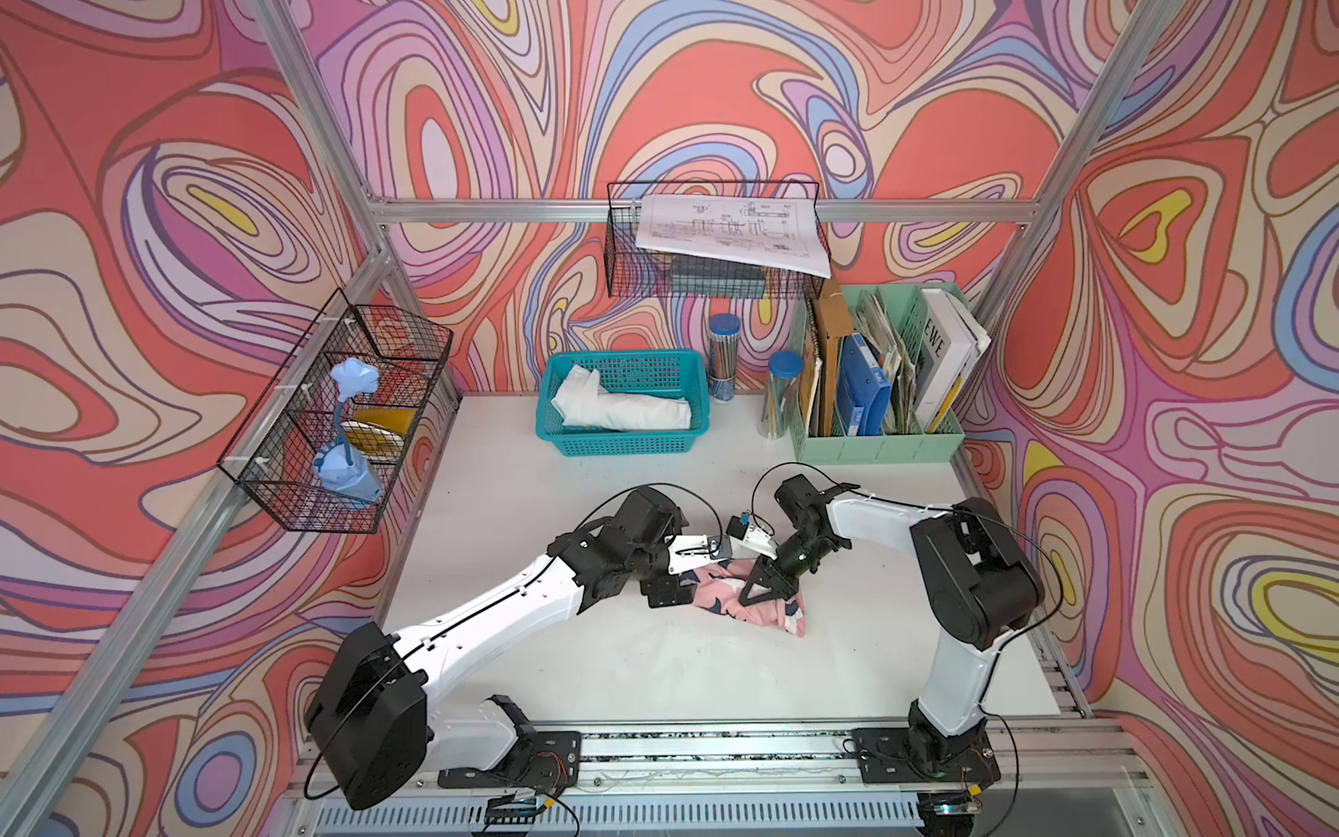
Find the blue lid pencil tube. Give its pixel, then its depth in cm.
(723, 348), 110.9 cm
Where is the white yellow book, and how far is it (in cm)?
(955, 345), 93.9 cm
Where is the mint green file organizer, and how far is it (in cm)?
(948, 439), 103.4 cm
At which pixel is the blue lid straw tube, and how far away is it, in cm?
(780, 387), 104.5 cm
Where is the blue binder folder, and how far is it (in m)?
(864, 388), 0.969 m
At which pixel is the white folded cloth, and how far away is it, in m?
(582, 400), 1.119 m
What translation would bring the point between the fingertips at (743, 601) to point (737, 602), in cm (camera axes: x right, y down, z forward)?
-1.1, -0.2, -1.0
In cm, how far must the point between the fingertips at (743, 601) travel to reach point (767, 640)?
7.2
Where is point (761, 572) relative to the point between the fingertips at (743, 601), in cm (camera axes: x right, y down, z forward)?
2.4, -5.9, -4.2
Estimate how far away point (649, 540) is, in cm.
63.4
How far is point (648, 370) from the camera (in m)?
1.203
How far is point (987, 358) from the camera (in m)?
1.093
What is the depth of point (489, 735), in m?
0.587
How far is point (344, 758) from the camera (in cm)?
41.4
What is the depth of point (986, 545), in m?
0.554
